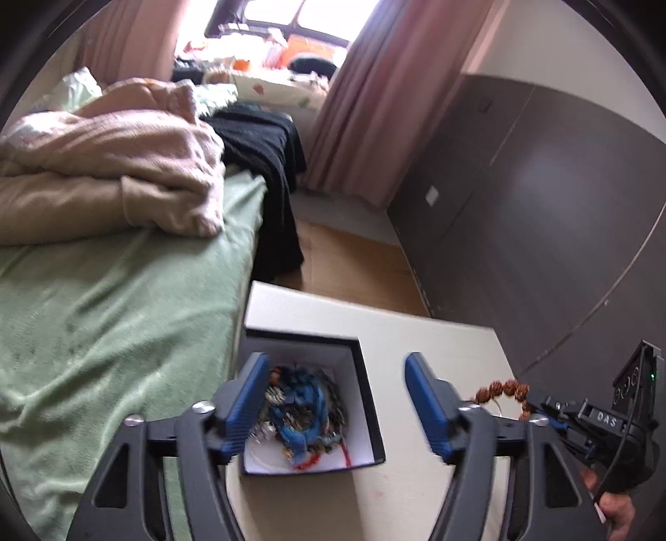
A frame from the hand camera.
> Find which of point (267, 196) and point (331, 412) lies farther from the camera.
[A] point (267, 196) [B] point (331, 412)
[A]
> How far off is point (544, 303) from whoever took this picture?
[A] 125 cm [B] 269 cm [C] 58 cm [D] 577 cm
[C]
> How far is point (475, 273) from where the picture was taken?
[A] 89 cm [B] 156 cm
[A]
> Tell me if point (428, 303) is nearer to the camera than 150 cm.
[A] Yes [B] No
[A]
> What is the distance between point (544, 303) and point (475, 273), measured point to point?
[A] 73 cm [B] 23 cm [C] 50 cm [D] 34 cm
[D]
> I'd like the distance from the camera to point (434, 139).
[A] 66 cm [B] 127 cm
[B]
